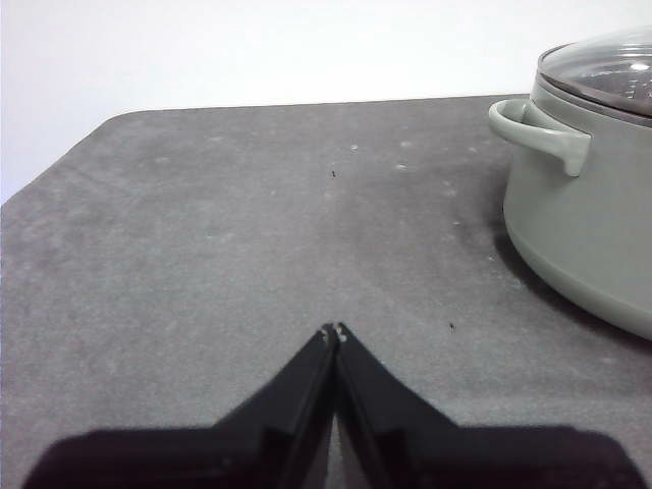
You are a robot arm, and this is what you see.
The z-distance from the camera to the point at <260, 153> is 0.580 metres.
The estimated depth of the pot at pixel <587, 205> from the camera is 0.265 metres.
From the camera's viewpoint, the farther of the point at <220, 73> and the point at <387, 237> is the point at <220, 73>.
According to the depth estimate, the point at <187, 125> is 0.685 metres from the camera.
